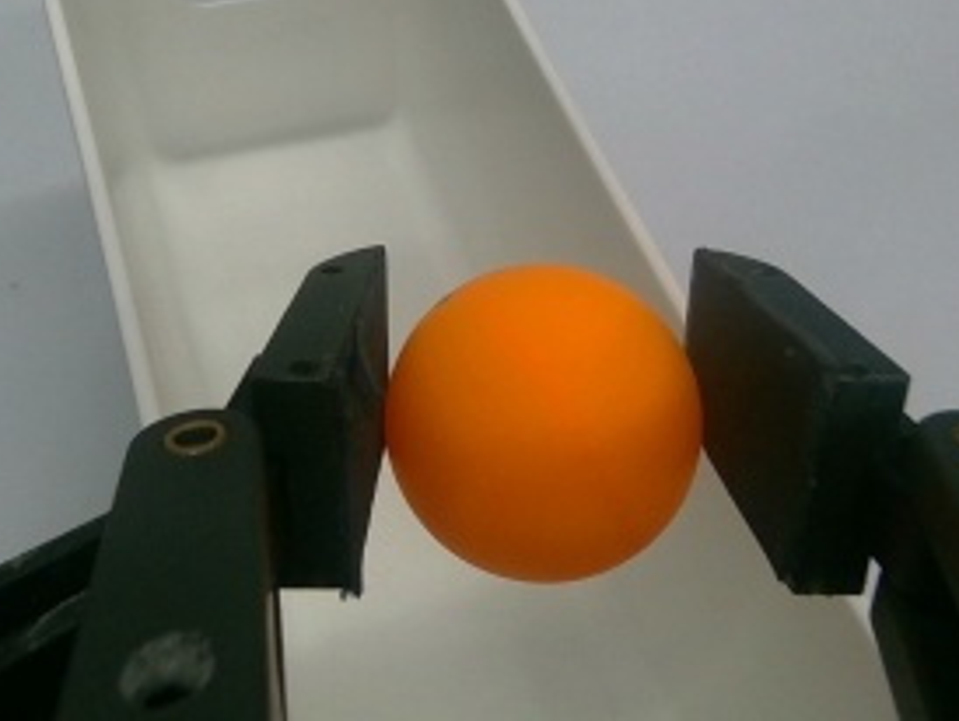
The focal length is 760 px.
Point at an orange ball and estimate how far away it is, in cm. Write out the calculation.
Location: (540, 411)
Edge pixels: (386, 423), (698, 423)
Apparent size = 698 - 386 = 312 px
Real size ≈ 3.7 cm
Depth = focal length * real size / apparent size = 760 * 3.7 / 312 = 9.0 cm
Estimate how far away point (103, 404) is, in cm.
22.5
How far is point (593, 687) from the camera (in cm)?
19.9
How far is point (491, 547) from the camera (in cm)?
8.6
